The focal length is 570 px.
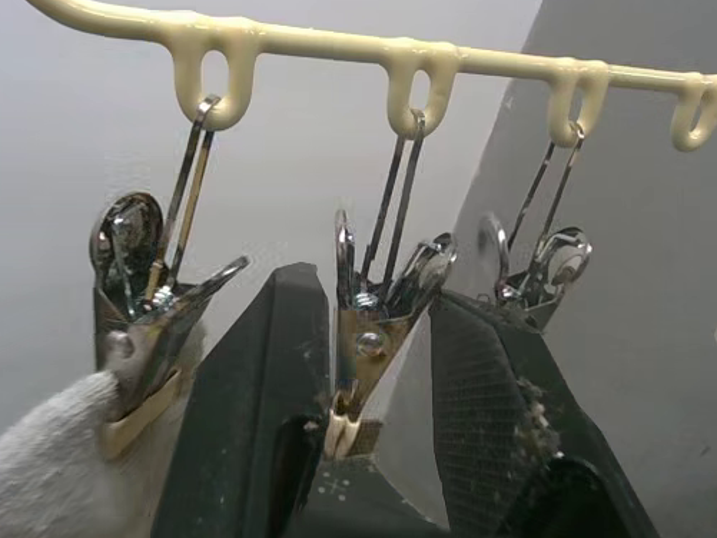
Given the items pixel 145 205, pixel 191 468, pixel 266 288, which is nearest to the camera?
pixel 191 468

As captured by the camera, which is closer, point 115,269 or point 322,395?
point 322,395

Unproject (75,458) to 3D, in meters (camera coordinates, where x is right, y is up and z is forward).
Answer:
(-0.051, -0.034, 0.099)

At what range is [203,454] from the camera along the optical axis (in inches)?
2.35

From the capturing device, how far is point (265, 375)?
0.222 ft

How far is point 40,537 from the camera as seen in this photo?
9.2 cm

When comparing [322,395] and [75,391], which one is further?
[75,391]

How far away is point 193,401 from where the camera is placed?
6.7 centimetres

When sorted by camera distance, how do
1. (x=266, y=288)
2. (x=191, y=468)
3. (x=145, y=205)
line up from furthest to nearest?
(x=145, y=205) > (x=266, y=288) > (x=191, y=468)

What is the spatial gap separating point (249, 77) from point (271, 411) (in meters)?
0.070

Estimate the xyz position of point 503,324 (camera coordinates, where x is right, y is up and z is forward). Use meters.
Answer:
(0.021, -0.008, 0.083)

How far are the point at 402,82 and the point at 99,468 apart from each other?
9.4 centimetres

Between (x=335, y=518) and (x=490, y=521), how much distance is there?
2.9 centimetres

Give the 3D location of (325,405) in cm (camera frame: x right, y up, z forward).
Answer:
(-0.4, -1.6, 6.7)

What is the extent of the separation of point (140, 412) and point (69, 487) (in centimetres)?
1.7

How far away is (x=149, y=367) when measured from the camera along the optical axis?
0.106 m

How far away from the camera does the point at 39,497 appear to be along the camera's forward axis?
94 mm

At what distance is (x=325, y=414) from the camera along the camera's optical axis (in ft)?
0.217

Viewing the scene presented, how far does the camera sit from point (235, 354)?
7.2 cm

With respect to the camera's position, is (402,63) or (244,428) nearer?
(244,428)

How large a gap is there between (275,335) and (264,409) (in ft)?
0.042

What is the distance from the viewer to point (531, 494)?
0.210ft
